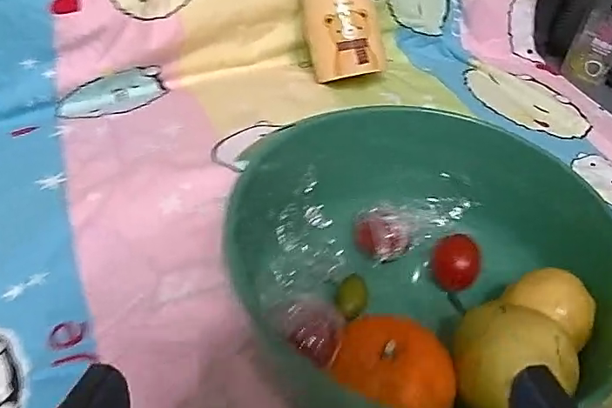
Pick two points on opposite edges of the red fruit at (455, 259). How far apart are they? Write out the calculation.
True size ≈ 3.3 cm
Endpoints: (455, 234), (455, 290)
Apparent size = 290 − 234 = 56 px
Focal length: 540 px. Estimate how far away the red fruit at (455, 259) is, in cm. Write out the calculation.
Depth = focal length × true size / apparent size = 540 × 3.3 / 56 = 31.8 cm
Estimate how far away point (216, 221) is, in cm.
33.5
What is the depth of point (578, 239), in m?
0.28
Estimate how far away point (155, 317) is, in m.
0.28
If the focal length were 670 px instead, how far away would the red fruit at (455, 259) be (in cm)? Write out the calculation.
Depth = focal length × true size / apparent size = 670 × 3.3 / 56 = 39.5 cm
